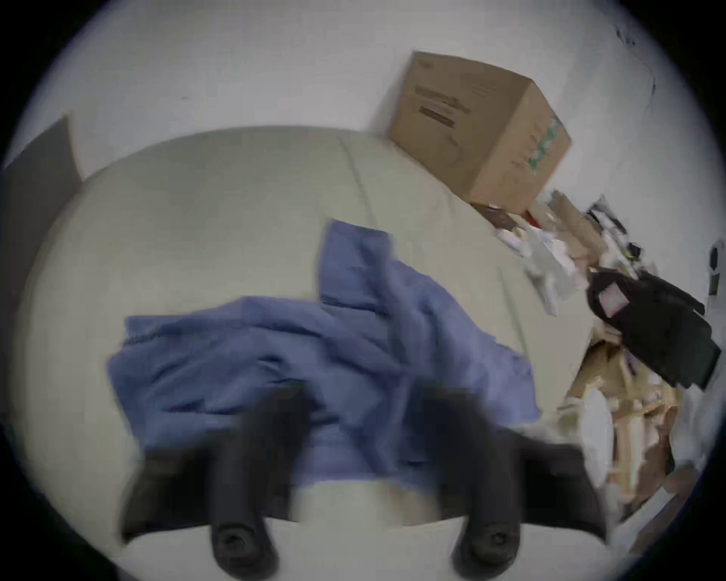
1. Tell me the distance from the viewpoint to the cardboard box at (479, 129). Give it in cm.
49.3 centimetres
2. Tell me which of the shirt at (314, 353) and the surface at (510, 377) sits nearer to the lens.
the shirt at (314, 353)
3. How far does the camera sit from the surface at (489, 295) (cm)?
36.5 centimetres
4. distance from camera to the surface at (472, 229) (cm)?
50.9 centimetres
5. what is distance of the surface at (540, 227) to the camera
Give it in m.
0.779 metres
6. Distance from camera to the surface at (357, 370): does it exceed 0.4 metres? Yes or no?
no
